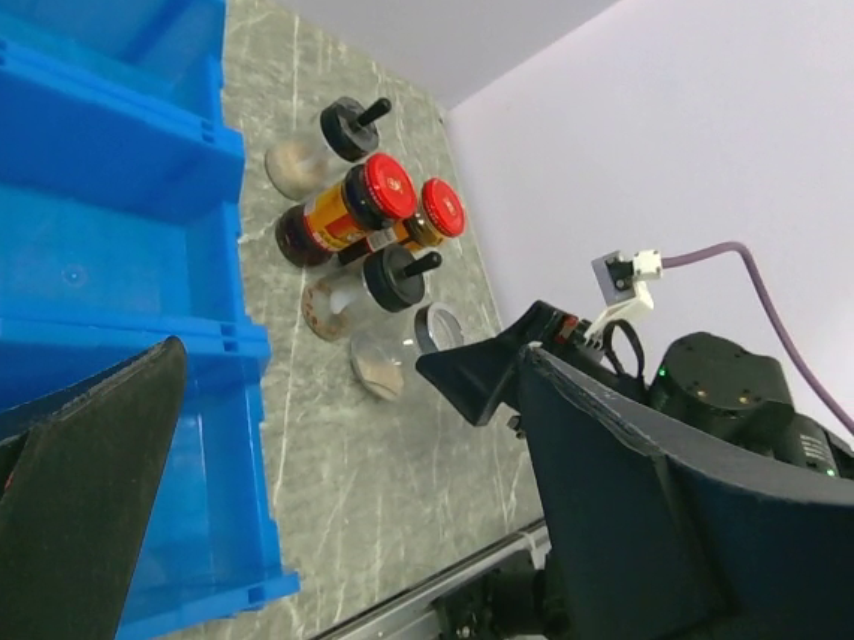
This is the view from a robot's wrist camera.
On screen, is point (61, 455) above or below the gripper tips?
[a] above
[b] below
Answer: [b] below
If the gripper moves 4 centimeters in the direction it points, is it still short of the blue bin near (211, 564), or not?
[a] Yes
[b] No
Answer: [b] No
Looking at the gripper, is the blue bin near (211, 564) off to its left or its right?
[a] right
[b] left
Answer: [b] left
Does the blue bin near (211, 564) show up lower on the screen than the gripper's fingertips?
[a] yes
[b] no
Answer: [a] yes
